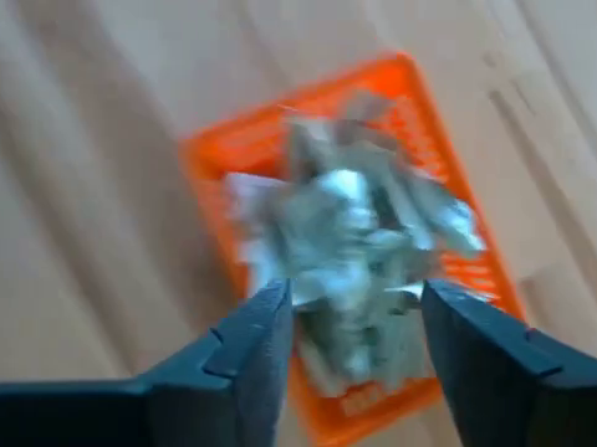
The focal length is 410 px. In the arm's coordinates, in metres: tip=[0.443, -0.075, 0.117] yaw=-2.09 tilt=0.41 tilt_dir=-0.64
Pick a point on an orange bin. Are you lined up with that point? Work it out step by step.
Orange bin: at (238, 147)
Where the gripper would land: (342, 276)
Gap right in the image ≈ -0.047 m
Gap up in the image ≈ 0.057 m
Image right, in the arm's axes = (cos(yaw), sin(yaw)) = (cos(-2.09), sin(-2.09)) = (-0.496, -0.868)
Image up, in the arm's axes = (-sin(yaw), cos(yaw)) = (0.868, -0.496)
Move = gap right * image right + gap up * image up = -0.047 * (-0.496, -0.868) + 0.057 * (0.868, -0.496) = (0.073, 0.013) m
Goal = tip + move = (0.443, -0.075) + (0.073, 0.013) = (0.516, -0.062) m
Distance to move = sqrt(0.073^2 + 0.013^2) = 0.074 m
Lined up (within 0.02 m)? 0.074 >= 0.02, so no
